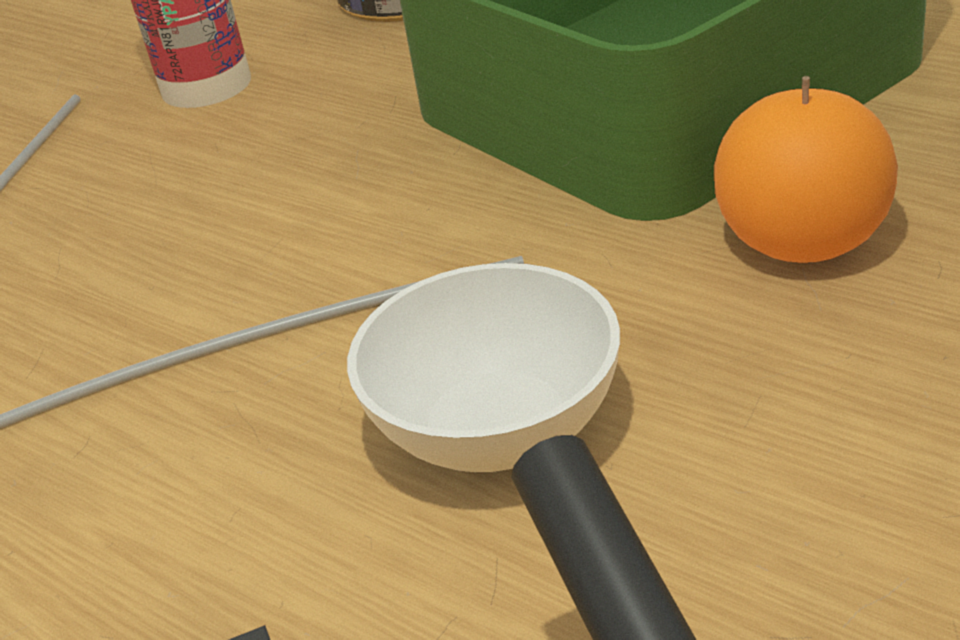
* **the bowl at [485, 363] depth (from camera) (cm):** 46.5
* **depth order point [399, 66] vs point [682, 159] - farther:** point [399, 66]
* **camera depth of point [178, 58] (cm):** 66.5
